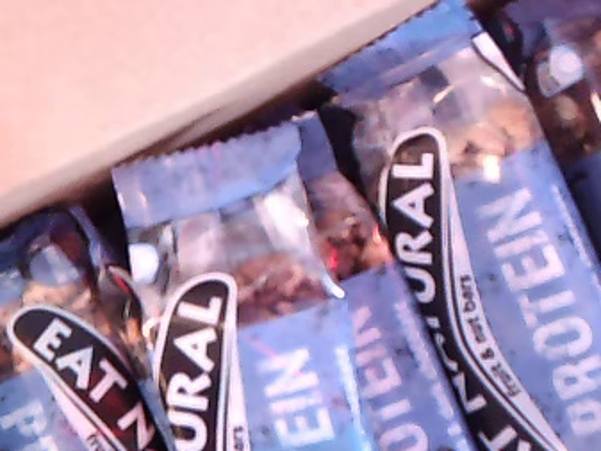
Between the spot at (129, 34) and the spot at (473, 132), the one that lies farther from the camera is the spot at (473, 132).
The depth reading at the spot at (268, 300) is 0.164 m.
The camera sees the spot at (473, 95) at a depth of 0.178 m.
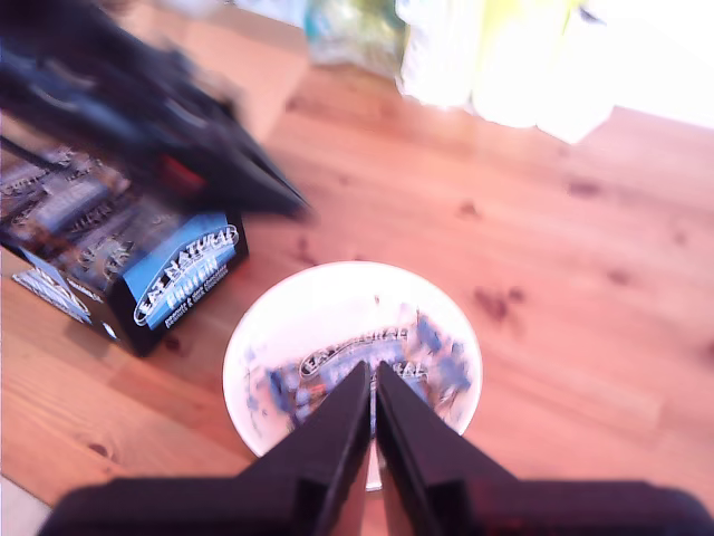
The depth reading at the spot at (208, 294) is 0.468 m.
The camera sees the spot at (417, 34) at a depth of 0.644 m.
